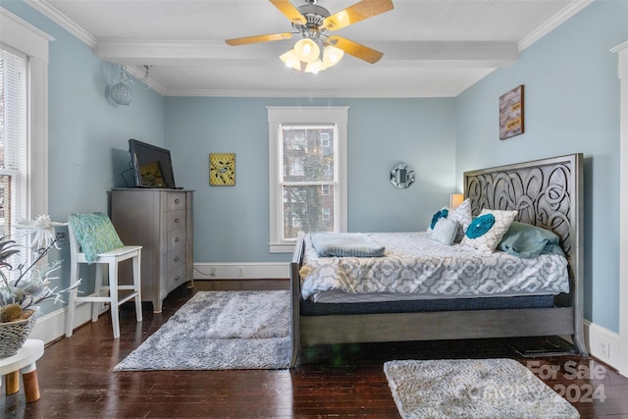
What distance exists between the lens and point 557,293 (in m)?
2.29

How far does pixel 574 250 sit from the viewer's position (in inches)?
89.6

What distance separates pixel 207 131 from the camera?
4320mm

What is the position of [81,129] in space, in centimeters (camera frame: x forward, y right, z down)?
(282, -208, -72)

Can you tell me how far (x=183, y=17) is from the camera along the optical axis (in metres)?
2.54

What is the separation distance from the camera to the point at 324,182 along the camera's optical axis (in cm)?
440

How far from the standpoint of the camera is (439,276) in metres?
2.21

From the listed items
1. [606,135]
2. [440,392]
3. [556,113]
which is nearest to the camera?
[440,392]

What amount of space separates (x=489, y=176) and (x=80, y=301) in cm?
413

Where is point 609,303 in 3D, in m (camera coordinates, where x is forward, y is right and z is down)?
(2.16, 2.03, 0.65)

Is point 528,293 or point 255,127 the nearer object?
point 528,293

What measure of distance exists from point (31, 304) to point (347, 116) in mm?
3751

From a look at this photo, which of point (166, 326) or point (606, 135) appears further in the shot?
point (166, 326)

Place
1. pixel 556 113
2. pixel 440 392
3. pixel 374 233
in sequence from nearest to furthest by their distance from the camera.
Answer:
pixel 440 392, pixel 556 113, pixel 374 233

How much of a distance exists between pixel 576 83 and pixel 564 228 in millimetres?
1102

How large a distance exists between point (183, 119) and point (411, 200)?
11.0 ft

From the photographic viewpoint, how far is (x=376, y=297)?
219 centimetres

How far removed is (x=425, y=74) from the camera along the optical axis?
3705mm

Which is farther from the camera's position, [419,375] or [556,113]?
[556,113]

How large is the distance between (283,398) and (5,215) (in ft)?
7.45

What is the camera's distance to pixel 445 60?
9.89 feet

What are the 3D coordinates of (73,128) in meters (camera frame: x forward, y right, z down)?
(2.72, -2.08, -0.70)

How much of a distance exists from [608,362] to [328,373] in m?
1.91
